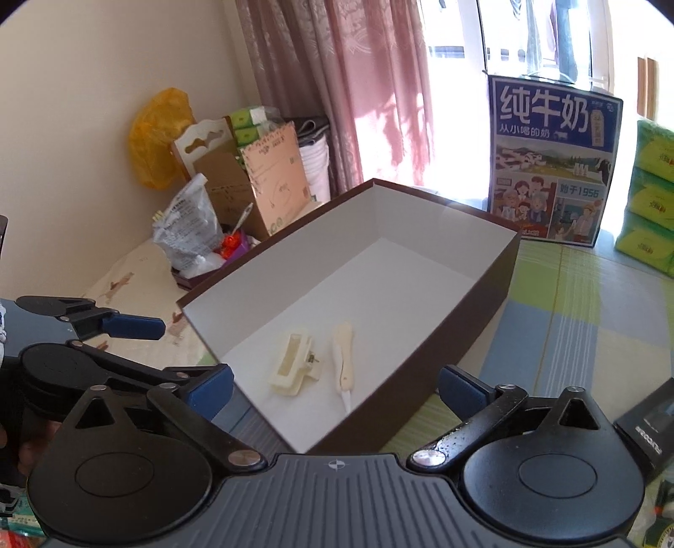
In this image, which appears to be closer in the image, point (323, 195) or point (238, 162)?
point (238, 162)

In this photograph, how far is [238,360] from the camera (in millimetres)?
398

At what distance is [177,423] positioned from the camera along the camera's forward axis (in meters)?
0.07

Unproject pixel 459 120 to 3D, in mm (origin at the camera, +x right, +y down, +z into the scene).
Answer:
(586, -815, 1264)

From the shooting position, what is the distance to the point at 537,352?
32.1 centimetres

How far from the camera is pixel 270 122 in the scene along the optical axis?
1.22 meters

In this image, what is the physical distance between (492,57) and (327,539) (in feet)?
5.59

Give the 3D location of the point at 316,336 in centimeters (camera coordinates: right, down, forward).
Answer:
(-2.6, 5.8, 40.6)

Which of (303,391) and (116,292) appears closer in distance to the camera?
(303,391)

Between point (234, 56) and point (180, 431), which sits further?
point (234, 56)

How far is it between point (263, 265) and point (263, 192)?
2.712 feet

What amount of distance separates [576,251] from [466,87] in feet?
3.91

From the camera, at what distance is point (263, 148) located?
3.543 ft

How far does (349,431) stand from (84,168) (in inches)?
62.83

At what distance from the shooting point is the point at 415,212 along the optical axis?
441mm

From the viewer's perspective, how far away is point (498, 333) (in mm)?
356

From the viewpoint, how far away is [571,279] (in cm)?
38.6

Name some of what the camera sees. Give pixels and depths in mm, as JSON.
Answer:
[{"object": "milk carton", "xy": [552, 165], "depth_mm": 365}, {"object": "cream folding comb", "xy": [343, 358], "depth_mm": 359}, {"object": "brown box", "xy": [472, 312], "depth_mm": 291}, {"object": "cream hair clip", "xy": [293, 365], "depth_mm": 349}]
